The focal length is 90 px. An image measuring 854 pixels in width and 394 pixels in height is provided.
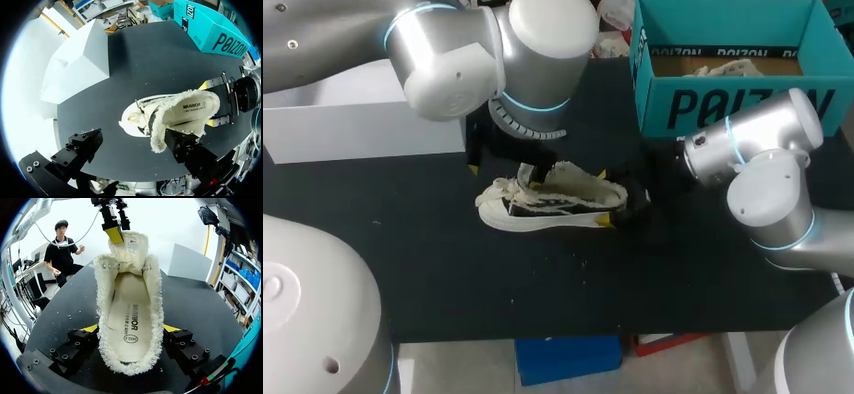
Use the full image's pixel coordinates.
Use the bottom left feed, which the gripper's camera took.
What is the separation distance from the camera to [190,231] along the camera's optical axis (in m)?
1.01

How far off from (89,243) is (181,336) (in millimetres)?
1793

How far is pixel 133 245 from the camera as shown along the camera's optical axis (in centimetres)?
15.2

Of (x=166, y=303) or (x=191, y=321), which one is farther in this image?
(x=166, y=303)

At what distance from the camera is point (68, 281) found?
0.24m

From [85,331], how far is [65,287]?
0.706 feet

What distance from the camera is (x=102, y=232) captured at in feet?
3.86

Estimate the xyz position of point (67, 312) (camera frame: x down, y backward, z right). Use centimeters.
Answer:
(3.7, -14.0, -13.1)

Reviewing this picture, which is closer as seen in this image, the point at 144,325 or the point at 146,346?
the point at 146,346

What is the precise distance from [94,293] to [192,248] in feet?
6.21

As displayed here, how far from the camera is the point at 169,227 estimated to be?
105.2 centimetres

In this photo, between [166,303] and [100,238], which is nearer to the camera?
[166,303]

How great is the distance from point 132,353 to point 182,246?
1.201 ft

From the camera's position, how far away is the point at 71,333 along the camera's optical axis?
6.3cm

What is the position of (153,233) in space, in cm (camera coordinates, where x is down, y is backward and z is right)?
(-105.7, -116.2, 38.2)

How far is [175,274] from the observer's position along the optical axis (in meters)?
0.33

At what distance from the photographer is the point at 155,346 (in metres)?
0.07
